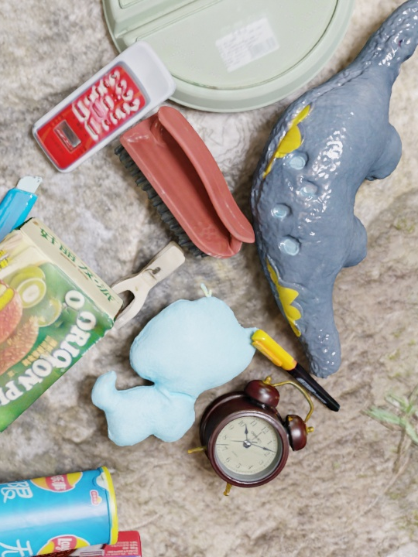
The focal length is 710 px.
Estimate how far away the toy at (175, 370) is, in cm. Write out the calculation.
Edge pixels: (231, 309), (109, 438)
Actual size ≈ 16.6 cm
Apparent size = √((231 - 109)² + (438 - 309)²) = 178 px
Distance = focal length × actual size / apparent size = 710 × 16.6 / 178 = 66.2 cm
